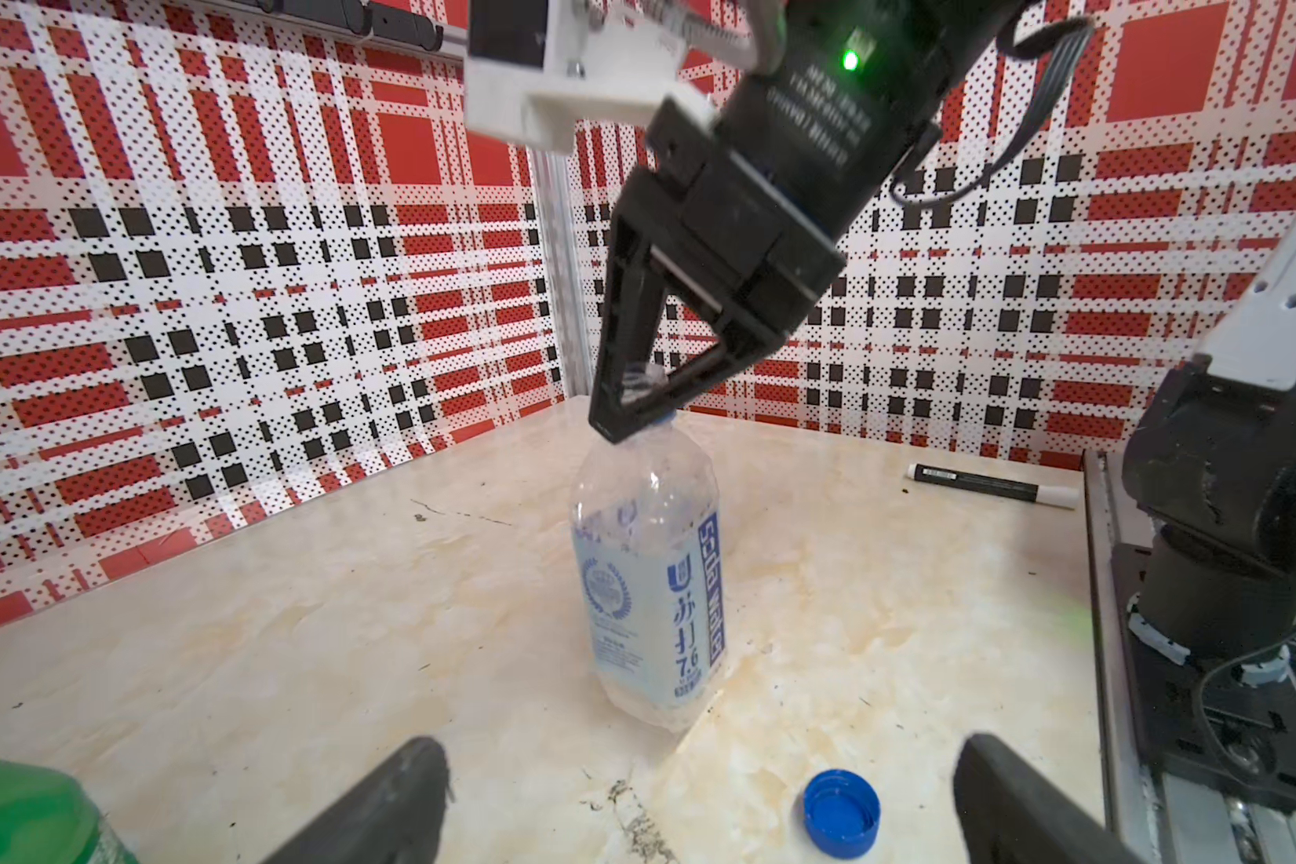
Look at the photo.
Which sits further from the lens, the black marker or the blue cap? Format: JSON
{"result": "black marker"}
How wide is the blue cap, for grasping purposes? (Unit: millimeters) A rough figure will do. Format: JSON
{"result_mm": 33}
